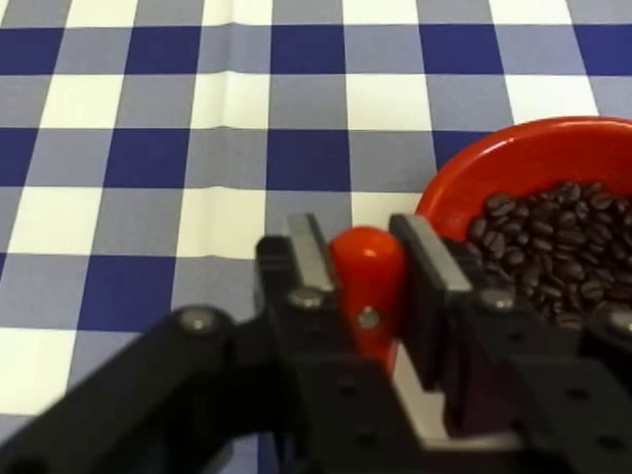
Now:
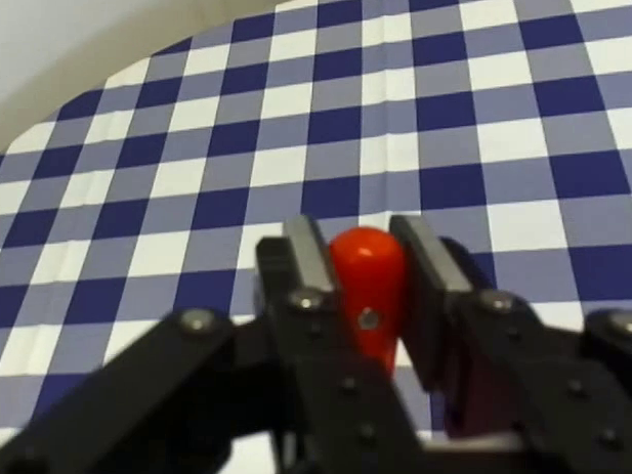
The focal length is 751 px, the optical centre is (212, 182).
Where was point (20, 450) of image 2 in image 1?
on the gripper
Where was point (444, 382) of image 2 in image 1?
on the gripper
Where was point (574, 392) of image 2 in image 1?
on the gripper
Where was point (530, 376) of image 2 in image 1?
on the gripper
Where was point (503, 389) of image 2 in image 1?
on the gripper
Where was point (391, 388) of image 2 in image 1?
on the gripper
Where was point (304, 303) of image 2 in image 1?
on the gripper
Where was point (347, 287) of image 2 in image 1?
on the gripper
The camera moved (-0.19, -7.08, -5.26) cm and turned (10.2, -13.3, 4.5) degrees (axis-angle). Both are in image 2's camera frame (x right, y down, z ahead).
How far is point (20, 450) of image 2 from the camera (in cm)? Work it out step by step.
Same point in image 1: it moves with the camera, so can't triangulate
Estimated depth ≈ 9.0 cm
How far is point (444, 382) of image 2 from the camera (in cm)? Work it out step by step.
Same point in image 1: it moves with the camera, so can't triangulate
Estimated depth ≈ 13.3 cm
